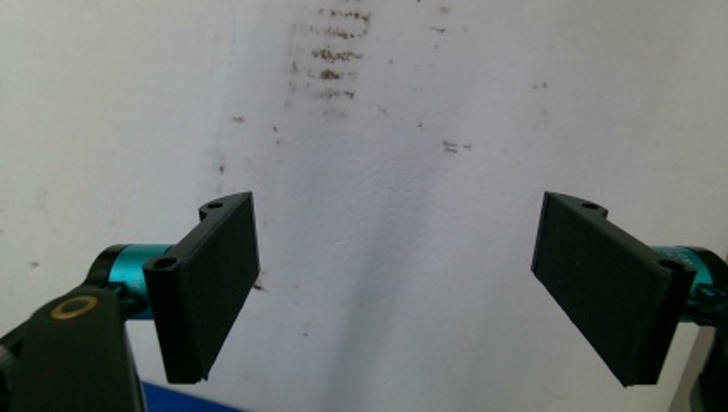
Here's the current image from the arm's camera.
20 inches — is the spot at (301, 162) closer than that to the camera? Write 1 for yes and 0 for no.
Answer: 1
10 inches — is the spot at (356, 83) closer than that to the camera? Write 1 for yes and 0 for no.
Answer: 1
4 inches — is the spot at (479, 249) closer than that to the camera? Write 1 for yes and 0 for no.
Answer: 0
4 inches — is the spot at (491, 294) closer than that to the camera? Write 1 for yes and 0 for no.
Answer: 0
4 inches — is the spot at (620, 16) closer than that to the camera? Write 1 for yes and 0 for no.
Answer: 0
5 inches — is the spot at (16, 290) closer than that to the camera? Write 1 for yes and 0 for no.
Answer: 0
